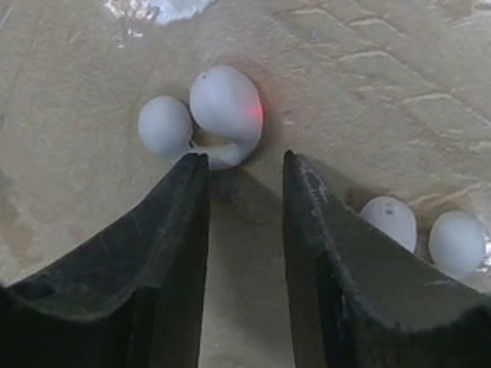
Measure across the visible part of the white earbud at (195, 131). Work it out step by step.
Actual span ≈ 2.9 cm
Edges: (154, 153), (260, 97)
Span in the image = √((260 - 154)² + (153 - 97)²) = 120 px
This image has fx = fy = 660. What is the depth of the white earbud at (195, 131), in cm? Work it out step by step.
Depth = focal length · actual span / span in the image = 660 · 2.9 / 120 = 15.9 cm
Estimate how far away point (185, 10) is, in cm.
14.9
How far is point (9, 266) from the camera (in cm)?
17.1
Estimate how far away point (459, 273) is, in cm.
14.1
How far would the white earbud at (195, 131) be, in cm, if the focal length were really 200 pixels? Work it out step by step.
Depth = focal length · actual span / span in the image = 200 · 2.9 / 120 = 4.8 cm
